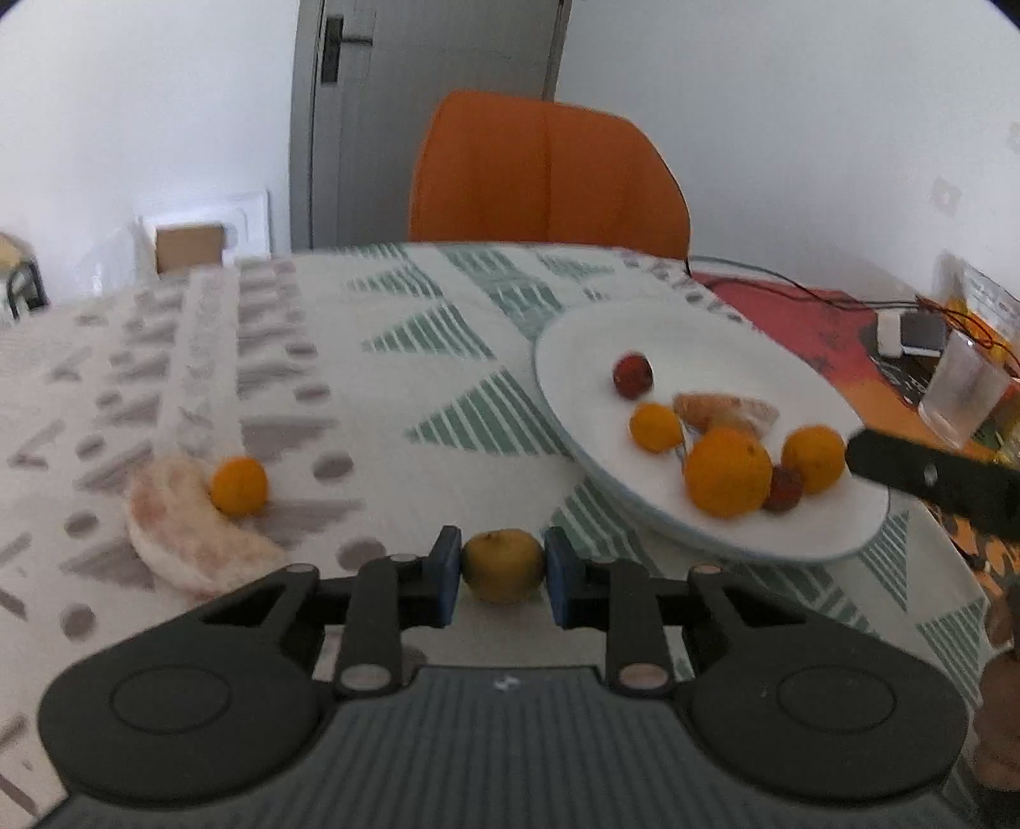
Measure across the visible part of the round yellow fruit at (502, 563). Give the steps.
Real size ≈ 2.2 cm
Opposite edges: (502, 529), (502, 604)
Size in pixels = 604 − 529 = 75 px
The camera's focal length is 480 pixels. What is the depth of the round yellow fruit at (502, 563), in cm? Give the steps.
Depth = focal length × real size / size in pixels = 480 × 2.2 / 75 = 14.1 cm
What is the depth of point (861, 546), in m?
0.15
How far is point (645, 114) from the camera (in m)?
1.02
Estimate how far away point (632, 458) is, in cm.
22.0
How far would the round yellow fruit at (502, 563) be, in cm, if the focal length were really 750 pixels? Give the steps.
Depth = focal length × real size / size in pixels = 750 × 2.2 / 75 = 22.0 cm
